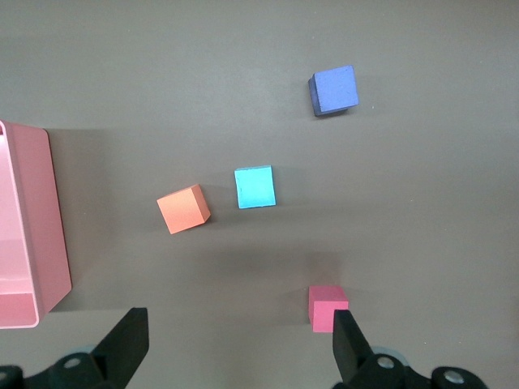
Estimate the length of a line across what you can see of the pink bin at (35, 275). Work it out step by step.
Actual span ≈ 31.5 cm
Edge pixels: (35, 128), (35, 325)
Apparent span = 325 - 128 = 197 px
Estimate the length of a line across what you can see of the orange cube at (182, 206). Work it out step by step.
Actual span ≈ 6.2 cm
Edge pixels: (177, 191), (191, 227)
Apparent span = √((191 - 177)² + (227 - 191)²) = 39 px
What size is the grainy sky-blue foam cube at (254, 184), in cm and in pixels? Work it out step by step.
Actual span ≈ 6.2 cm
Edge pixels: (252, 167), (257, 207)
Apparent span = √((257 - 252)² + (207 - 167)²) = 40 px
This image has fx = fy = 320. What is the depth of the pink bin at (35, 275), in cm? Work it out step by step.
Depth = focal length × actual span / apparent span = 320 × 31.5 / 197 = 51.2 cm
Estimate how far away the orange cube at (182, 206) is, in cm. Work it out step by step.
Depth = focal length × actual span / apparent span = 320 × 6.2 / 39 = 50.9 cm
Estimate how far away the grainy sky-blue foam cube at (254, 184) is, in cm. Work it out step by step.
Depth = focal length × actual span / apparent span = 320 × 6.2 / 40 = 49.6 cm
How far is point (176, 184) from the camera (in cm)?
55.3
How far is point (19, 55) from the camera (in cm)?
51.8
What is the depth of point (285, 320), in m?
0.597
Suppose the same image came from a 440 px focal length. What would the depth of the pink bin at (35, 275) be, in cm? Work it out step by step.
Depth = focal length × actual span / apparent span = 440 × 31.5 / 197 = 70.4 cm
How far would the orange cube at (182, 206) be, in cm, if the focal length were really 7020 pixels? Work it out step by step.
Depth = focal length × actual span / apparent span = 7020 × 6.2 / 39 = 1116.0 cm
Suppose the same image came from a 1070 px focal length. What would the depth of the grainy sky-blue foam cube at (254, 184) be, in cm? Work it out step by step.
Depth = focal length × actual span / apparent span = 1070 × 6.2 / 40 = 165.8 cm
